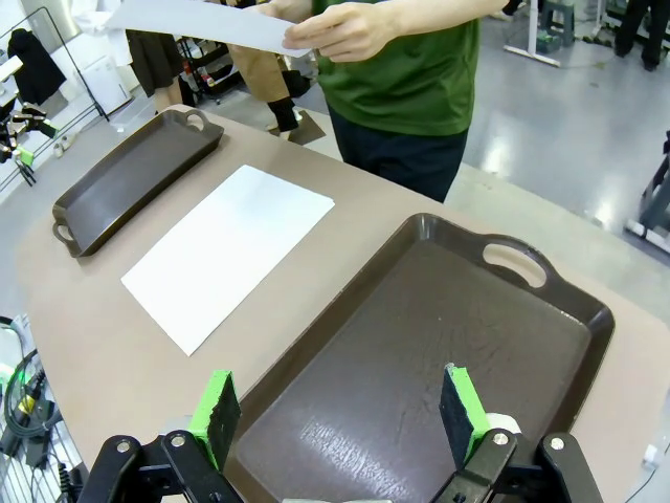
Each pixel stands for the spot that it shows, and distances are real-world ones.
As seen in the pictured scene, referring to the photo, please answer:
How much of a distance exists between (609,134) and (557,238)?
3.397ft

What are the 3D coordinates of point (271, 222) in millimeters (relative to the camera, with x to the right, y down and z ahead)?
(-97, -58, 552)

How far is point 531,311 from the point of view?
0.39 metres

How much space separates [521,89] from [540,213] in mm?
1180

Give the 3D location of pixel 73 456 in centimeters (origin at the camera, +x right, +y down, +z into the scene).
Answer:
(-48.8, 35.9, 50.8)

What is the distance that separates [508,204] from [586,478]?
5.780 ft

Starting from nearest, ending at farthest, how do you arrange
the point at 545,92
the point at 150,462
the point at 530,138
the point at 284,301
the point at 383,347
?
1. the point at 150,462
2. the point at 383,347
3. the point at 284,301
4. the point at 530,138
5. the point at 545,92

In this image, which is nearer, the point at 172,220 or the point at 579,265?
the point at 172,220

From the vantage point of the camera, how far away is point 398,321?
0.42m

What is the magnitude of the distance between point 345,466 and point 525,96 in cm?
254.3

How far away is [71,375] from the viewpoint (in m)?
0.45

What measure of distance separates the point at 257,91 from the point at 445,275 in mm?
1979

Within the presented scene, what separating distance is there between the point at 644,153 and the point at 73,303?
2.69 metres

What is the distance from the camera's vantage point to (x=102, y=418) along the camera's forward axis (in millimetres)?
405

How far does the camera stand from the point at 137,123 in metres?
3.10

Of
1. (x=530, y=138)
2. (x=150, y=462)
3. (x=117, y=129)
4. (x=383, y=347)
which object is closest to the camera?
(x=150, y=462)

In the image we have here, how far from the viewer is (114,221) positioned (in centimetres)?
60.3

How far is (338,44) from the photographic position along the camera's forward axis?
0.37 meters

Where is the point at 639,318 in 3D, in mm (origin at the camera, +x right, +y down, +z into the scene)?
(369, 68, 353)

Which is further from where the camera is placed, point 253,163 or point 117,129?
point 117,129

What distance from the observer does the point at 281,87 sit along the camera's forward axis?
6.581 feet

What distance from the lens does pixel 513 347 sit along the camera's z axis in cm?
36.9

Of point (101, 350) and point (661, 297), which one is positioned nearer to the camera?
point (101, 350)
